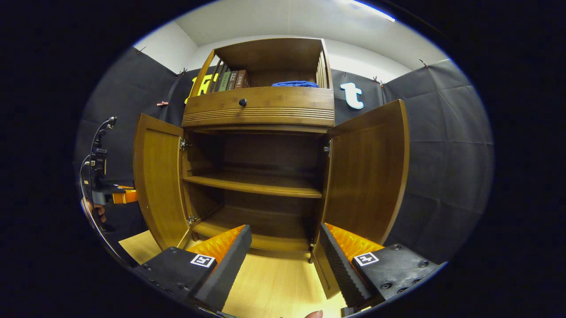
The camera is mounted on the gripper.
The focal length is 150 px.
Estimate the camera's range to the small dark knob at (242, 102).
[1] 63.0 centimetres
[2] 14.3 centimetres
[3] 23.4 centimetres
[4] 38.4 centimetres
4

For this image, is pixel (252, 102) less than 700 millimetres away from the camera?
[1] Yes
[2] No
1

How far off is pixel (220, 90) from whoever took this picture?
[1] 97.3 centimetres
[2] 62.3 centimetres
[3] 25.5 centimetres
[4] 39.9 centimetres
2

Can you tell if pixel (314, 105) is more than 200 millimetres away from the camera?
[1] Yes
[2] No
1

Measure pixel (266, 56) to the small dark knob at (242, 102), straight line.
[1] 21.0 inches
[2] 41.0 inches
1

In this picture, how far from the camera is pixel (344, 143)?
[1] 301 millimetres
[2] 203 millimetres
1

